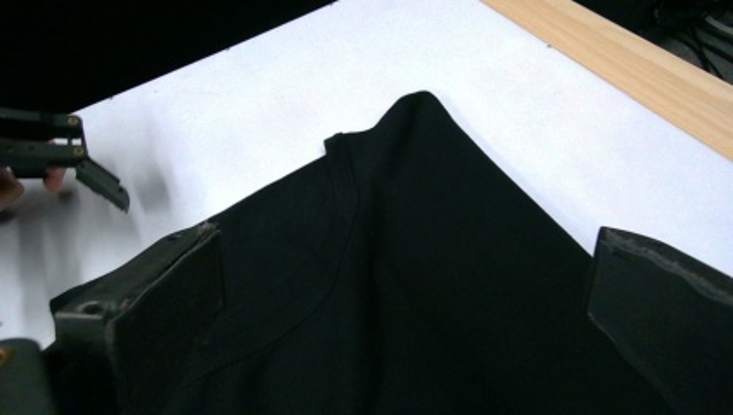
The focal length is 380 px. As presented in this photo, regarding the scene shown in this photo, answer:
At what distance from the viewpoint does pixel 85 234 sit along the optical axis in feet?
0.946

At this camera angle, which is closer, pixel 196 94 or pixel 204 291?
pixel 204 291

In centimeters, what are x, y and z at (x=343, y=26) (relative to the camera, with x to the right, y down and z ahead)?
(-2.4, -19.0, 39.3)

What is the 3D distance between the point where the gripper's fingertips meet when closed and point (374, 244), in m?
0.137

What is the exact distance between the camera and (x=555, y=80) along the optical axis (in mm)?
312

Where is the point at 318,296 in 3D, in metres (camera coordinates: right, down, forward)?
(-0.029, 0.055, 0.233)

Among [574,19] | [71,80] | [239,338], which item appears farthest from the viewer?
[71,80]

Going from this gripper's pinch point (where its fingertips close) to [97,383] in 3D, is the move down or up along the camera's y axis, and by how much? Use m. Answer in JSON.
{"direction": "down", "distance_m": 0.019}

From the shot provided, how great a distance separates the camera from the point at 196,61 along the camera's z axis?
0.430 m

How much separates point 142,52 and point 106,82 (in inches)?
2.12

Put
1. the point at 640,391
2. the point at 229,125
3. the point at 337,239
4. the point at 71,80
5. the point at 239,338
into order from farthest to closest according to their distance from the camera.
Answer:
the point at 71,80 > the point at 229,125 > the point at 337,239 > the point at 239,338 > the point at 640,391

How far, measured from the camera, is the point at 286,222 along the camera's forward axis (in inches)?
10.54

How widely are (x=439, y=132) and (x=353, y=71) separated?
115 mm

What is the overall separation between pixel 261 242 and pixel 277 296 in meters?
0.043

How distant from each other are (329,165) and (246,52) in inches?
7.48

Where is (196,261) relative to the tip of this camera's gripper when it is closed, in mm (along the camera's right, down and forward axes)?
(-43, 4, -38)

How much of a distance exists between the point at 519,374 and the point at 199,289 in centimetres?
18.1

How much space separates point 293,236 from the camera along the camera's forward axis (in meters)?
0.261

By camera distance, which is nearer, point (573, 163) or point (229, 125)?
point (573, 163)

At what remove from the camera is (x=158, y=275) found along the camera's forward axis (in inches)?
2.56

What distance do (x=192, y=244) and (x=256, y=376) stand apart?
0.541 feet

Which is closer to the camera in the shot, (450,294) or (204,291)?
(204,291)

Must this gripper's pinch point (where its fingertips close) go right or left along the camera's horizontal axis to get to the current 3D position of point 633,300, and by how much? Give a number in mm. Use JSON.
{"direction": "right", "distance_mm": 45}

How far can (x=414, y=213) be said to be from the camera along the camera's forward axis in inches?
10.11

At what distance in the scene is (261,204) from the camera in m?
0.279

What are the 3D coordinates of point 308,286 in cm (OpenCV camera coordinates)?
(-3.6, 5.0, 23.8)

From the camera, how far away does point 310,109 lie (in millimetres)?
332
